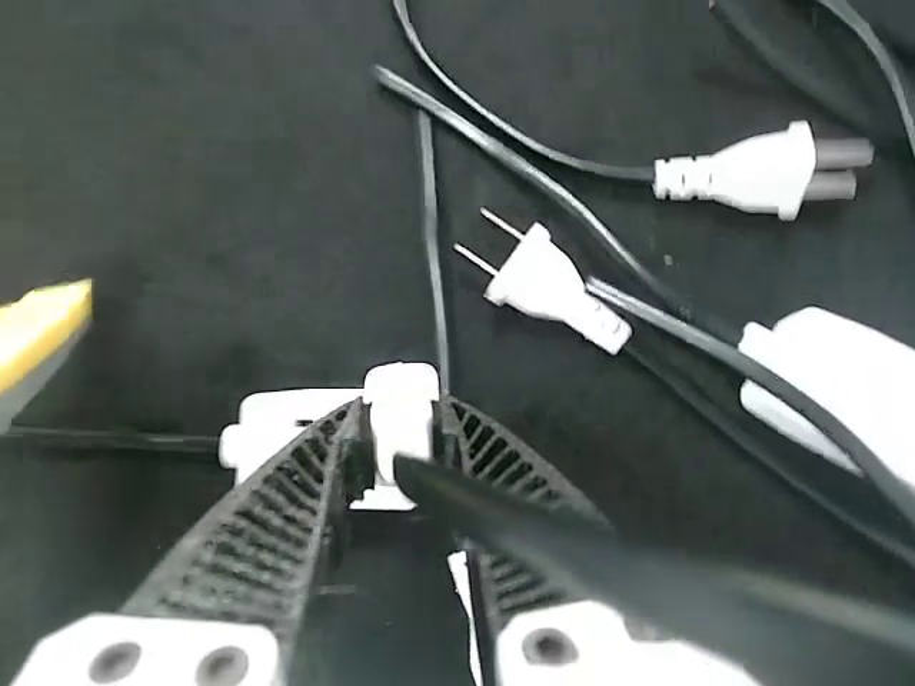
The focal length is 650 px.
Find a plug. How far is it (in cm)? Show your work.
Position in the image: (767, 172)
Edges: (754, 137), (775, 213)
Apparent size = sqrt((775 - 754)^2 + (213 - 137)^2) = 79 px
Real size ≈ 2.2 cm
Depth = focal length * real size / apparent size = 650 * 2.2 / 79 = 18.1 cm
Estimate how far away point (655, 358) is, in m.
0.181
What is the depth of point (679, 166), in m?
0.182
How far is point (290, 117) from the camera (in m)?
0.211
